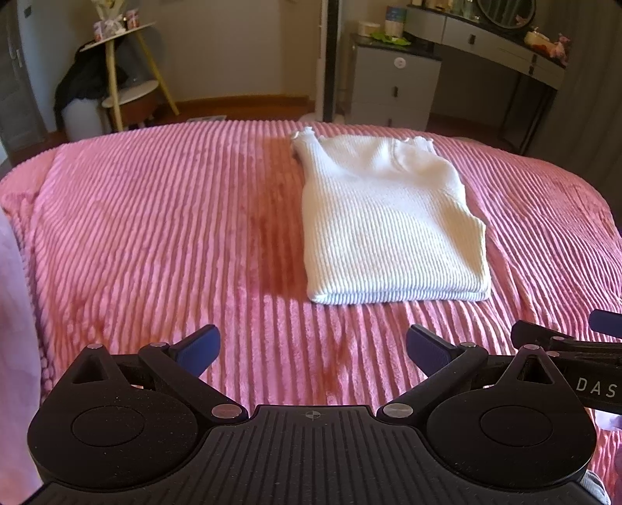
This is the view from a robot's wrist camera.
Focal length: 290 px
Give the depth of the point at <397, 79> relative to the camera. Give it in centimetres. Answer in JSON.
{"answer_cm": 106.0}

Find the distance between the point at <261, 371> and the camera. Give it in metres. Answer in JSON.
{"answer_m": 0.222}

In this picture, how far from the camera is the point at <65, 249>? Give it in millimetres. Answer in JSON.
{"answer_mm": 282}

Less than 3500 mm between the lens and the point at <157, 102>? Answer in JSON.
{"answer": true}

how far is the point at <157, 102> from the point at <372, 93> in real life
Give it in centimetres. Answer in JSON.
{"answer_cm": 136.4}

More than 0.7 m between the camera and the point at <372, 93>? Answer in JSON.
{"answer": true}

